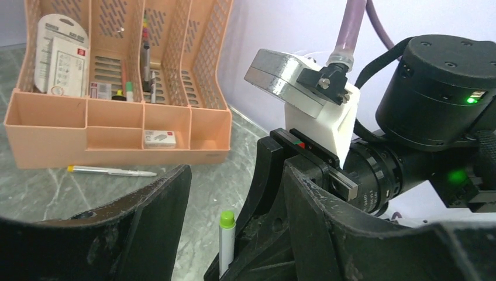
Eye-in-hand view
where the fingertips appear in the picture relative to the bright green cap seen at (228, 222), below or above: above
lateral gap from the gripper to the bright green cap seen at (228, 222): left 0.6 centimetres
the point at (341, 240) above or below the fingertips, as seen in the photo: below
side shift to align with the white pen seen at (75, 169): left 25.6 centimetres
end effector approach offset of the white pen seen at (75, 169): 12.4 centimetres
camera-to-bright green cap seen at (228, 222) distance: 16.0 centimetres
